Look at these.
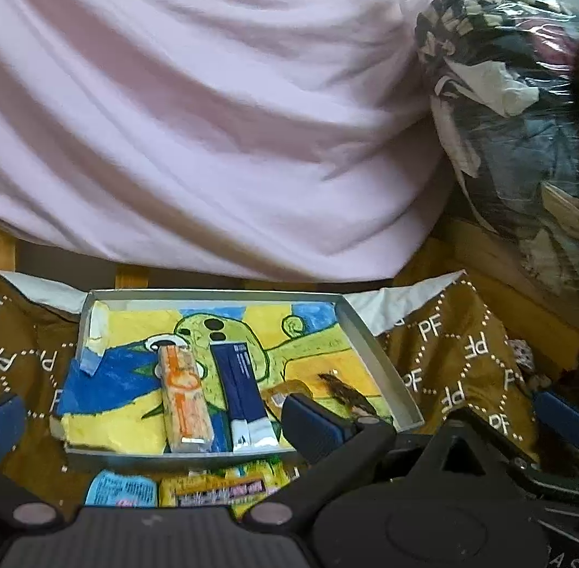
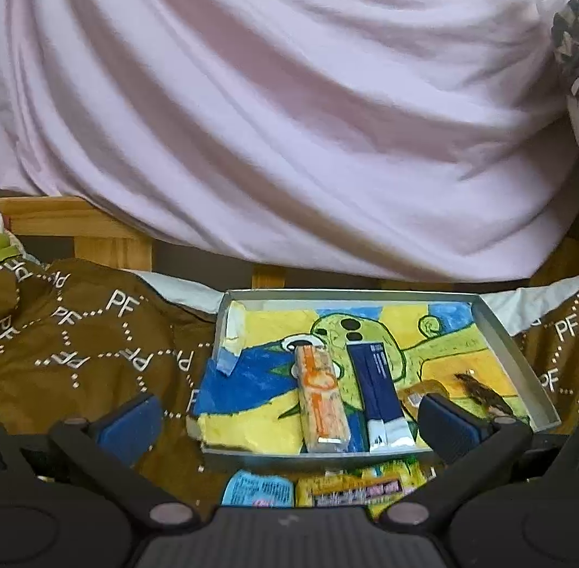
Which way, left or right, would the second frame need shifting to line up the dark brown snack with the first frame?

Left

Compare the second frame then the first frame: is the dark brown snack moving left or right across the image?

Left

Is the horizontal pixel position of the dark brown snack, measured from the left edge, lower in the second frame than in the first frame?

No

